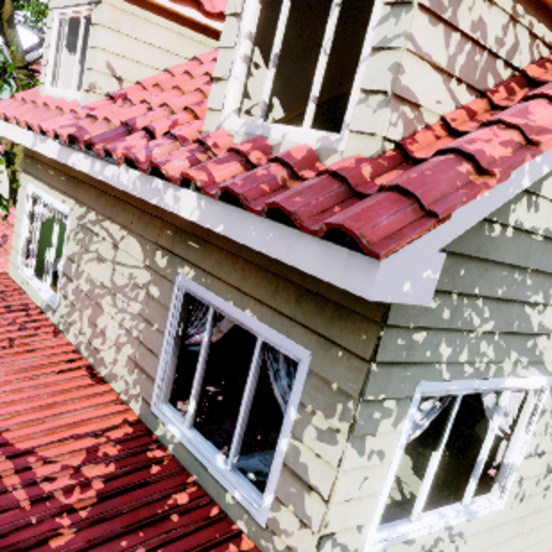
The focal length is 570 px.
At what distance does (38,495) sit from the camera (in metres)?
4.54

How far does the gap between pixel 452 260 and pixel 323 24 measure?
9.80ft

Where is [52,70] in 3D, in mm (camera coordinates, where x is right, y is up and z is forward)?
(-3143, 2850, 8796)

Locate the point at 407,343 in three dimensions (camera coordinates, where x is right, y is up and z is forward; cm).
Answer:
(85, -44, 358)

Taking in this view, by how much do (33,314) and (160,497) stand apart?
14.8ft

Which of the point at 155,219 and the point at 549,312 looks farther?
the point at 155,219

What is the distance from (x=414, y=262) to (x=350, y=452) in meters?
1.37

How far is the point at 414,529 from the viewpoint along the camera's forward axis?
4.36m

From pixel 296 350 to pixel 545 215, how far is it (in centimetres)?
204

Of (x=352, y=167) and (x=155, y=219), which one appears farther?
(x=155, y=219)

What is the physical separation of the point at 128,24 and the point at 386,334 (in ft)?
19.0

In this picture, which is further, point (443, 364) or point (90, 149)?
point (90, 149)

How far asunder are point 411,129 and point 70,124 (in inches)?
172

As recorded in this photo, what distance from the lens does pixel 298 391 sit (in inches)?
154

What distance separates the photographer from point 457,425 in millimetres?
7978

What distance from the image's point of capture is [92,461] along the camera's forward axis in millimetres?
5018

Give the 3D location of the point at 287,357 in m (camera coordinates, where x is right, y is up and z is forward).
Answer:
(0.10, -0.64, 4.32)

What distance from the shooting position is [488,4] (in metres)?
3.81

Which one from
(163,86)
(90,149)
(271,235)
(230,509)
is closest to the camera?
(271,235)

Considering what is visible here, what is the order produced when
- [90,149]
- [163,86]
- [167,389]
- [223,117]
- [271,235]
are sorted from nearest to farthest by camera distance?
[271,235]
[223,117]
[167,389]
[90,149]
[163,86]

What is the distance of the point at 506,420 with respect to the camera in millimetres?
5009

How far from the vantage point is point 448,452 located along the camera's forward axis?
8.04m

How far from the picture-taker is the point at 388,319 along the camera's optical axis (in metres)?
3.39
